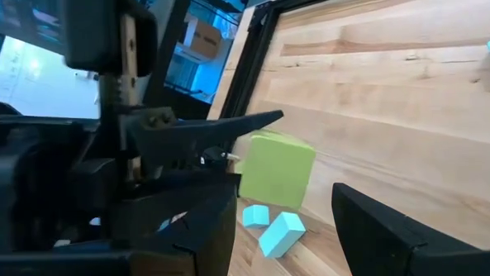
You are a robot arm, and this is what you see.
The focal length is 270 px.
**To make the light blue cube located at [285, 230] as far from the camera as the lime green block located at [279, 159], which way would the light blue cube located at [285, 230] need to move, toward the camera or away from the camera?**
toward the camera

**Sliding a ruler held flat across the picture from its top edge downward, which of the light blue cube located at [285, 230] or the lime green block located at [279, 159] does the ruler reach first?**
the lime green block

